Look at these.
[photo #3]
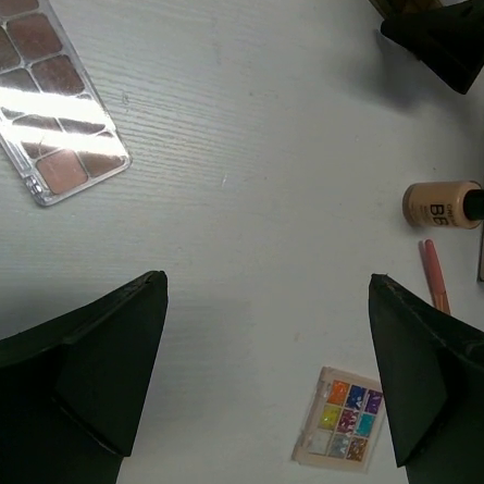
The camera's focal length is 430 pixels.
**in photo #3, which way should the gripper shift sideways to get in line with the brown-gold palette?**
Left.

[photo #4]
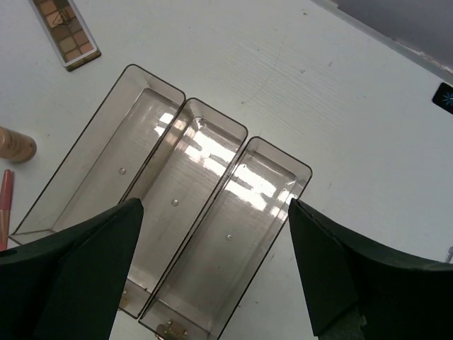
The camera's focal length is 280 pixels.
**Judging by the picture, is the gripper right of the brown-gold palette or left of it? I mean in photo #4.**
Right.

